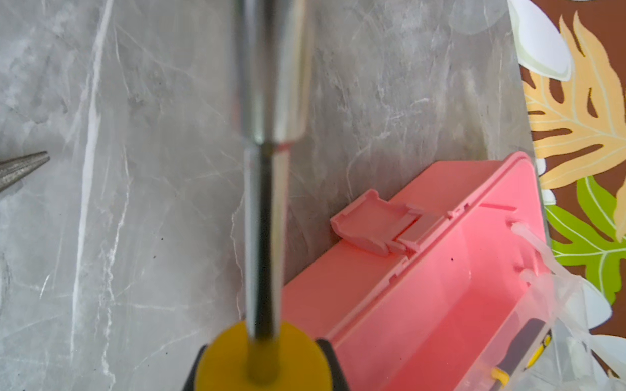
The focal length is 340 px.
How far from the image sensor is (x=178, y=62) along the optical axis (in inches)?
7.31

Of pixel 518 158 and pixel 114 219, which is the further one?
pixel 518 158

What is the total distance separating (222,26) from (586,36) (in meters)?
0.421

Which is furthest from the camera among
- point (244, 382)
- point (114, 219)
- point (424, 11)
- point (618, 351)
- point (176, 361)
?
point (618, 351)

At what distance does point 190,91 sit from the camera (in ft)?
0.630

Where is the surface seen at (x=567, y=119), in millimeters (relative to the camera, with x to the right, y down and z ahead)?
(306, -92, 478)

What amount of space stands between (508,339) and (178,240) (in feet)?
0.836

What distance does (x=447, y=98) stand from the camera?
35.5 cm

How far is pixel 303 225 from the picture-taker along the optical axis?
0.846 feet

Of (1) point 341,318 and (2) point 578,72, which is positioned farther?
(2) point 578,72

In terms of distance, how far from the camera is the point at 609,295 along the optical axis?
564mm

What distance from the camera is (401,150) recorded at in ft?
1.051

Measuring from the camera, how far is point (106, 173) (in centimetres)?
16.7

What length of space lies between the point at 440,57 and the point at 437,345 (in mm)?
253

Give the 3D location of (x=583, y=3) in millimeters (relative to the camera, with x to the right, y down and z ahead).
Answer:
(284, -196, 409)

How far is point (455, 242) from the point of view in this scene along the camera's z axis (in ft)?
1.246

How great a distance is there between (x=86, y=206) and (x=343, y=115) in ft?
0.629

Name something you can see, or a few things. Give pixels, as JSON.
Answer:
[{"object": "screwdriver", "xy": [266, 210]}]
